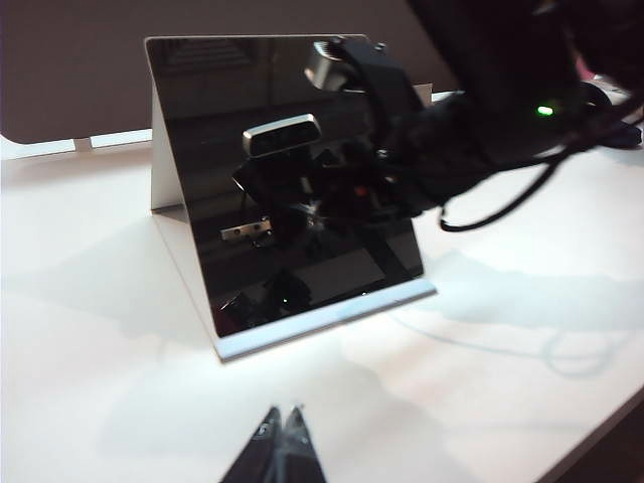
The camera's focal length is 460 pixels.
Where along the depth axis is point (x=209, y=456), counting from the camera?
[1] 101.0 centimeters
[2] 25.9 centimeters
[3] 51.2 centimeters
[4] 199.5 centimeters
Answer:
[2] 25.9 centimeters
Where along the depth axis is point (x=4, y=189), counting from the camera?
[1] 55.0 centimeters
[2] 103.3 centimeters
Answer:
[1] 55.0 centimeters
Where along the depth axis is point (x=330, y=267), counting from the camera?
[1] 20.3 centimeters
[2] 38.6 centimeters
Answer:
[2] 38.6 centimeters
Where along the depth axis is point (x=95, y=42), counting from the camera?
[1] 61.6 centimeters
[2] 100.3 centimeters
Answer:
[1] 61.6 centimeters
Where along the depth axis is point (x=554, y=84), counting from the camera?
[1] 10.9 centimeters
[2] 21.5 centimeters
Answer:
[2] 21.5 centimeters
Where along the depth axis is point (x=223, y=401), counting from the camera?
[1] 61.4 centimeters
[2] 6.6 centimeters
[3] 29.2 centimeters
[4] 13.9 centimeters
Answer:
[3] 29.2 centimeters
